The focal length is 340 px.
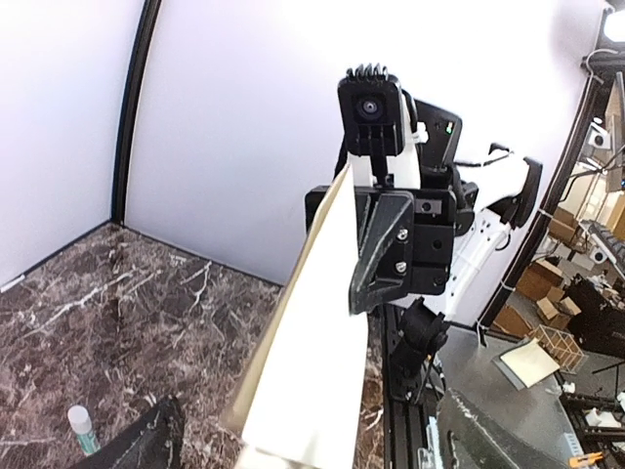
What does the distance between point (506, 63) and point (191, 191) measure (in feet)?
2.522

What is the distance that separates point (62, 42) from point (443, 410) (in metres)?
0.720

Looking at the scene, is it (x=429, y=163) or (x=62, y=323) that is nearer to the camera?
(x=429, y=163)

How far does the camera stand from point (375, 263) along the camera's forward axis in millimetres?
167

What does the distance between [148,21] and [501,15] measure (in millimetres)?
776

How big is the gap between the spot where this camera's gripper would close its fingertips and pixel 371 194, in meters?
0.139

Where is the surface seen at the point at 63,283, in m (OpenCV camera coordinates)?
(-0.453, 0.090, 0.516)

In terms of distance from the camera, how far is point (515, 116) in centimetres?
58.4

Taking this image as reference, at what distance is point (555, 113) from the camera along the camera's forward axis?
1.832 feet

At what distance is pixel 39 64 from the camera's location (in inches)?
15.85

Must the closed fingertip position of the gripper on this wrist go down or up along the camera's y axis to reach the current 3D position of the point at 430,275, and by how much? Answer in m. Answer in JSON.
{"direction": "up", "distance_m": 0.028}

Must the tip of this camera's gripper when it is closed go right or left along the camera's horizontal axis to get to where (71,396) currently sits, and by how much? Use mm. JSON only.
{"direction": "left", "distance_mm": 318}

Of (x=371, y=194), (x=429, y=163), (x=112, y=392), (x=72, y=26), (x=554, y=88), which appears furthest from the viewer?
(x=554, y=88)

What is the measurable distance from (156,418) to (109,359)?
454 mm

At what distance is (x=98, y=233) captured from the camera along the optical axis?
0.699 metres

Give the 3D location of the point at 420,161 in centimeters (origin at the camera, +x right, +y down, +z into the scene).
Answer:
(9.7, -6.2, 26.4)

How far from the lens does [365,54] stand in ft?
1.952

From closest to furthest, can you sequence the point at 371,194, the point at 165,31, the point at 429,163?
the point at 371,194 < the point at 429,163 < the point at 165,31

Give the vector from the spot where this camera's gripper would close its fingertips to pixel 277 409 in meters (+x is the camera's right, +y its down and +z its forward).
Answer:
(-0.008, -0.016, -0.026)

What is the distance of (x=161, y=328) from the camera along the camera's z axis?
0.520 metres

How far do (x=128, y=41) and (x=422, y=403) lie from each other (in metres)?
0.967

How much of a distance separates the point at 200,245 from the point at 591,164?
977 mm

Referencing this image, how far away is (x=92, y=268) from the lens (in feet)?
1.922

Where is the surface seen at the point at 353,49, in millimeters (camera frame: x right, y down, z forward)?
(97, -372, 595)

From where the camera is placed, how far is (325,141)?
677 mm

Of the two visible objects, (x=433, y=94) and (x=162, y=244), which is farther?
(x=162, y=244)
